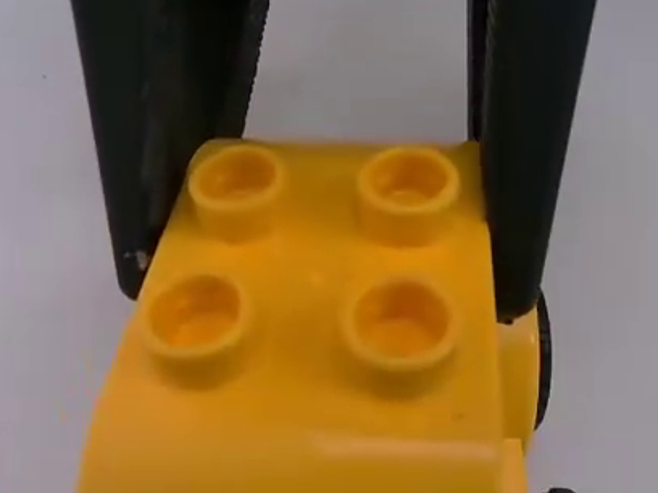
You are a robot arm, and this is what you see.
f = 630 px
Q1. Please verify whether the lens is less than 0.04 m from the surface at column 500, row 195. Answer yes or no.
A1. No.

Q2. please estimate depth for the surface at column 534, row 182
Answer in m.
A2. 0.062 m.

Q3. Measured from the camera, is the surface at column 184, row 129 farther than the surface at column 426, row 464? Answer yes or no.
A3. Yes.

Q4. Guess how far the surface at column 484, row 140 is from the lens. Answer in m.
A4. 0.064 m.

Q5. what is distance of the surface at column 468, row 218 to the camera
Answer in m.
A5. 0.064 m.

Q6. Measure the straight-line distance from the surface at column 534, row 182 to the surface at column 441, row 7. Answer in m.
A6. 0.152 m.

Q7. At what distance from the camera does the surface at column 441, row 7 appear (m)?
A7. 0.198 m.

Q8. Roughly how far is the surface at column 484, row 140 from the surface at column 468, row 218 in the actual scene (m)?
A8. 0.008 m.

